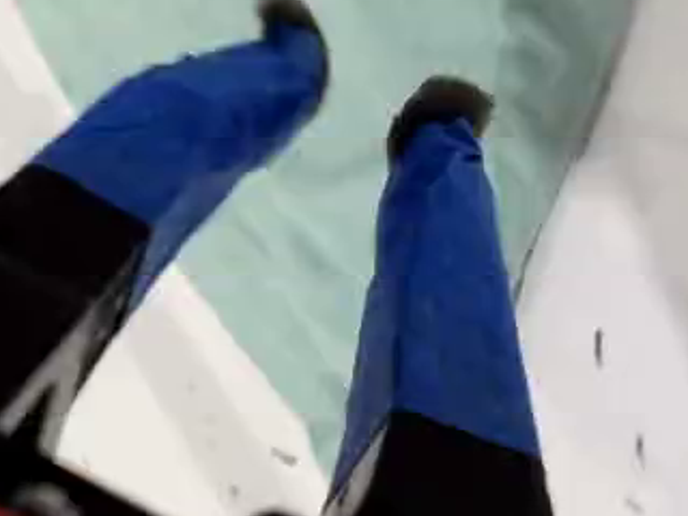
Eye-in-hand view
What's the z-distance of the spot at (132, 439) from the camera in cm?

45.6 centimetres

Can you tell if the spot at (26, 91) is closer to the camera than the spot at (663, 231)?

No

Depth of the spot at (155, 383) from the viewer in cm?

44.2 centimetres

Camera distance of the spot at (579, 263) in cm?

30.6 centimetres

